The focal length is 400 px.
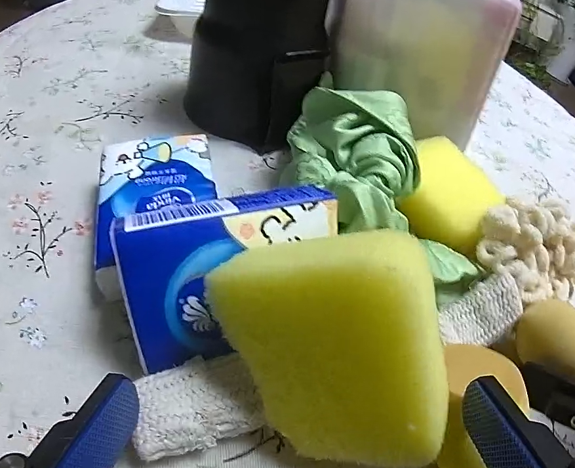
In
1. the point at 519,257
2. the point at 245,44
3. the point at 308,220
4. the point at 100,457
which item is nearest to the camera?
the point at 100,457

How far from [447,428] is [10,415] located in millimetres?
157

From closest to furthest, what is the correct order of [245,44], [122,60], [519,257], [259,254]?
1. [259,254]
2. [519,257]
3. [245,44]
4. [122,60]

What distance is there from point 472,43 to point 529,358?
6.62 inches

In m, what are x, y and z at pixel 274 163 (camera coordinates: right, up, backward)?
(-0.008, 0.040, -0.228)

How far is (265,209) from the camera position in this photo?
127 mm

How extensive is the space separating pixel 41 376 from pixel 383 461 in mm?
126

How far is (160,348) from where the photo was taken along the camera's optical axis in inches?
4.85

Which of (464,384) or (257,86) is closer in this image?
(464,384)

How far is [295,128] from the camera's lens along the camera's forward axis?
21.2 cm

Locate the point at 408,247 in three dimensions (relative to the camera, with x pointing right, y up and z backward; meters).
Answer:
(0.029, -0.003, -0.094)

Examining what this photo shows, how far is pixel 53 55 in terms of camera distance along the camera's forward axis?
285 mm

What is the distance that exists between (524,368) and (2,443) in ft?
0.690

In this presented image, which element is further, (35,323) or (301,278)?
(35,323)

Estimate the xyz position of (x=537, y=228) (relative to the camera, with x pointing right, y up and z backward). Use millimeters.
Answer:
(120, 5, -169)

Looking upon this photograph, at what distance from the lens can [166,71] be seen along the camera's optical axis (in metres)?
0.281

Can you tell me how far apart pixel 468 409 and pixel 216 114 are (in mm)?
199

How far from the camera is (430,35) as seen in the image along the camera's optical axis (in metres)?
0.191

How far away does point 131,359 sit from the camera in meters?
0.140

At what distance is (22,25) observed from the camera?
1.089 feet

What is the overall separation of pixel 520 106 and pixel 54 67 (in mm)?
454

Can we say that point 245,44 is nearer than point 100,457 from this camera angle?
No

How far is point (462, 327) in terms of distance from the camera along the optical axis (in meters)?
0.152
